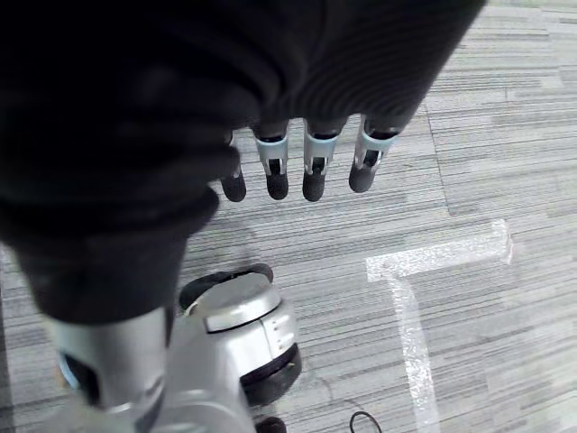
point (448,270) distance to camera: 63.7 centimetres
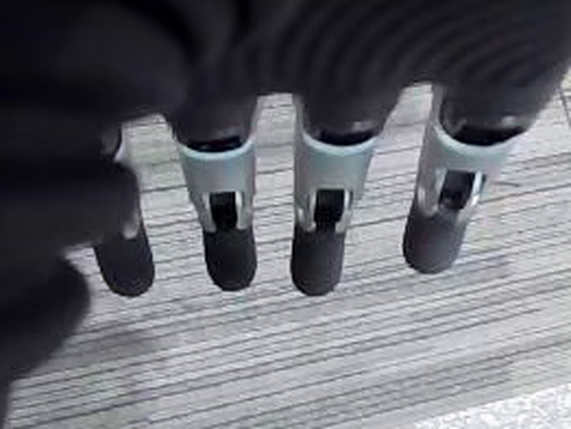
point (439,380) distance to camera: 60.1 centimetres
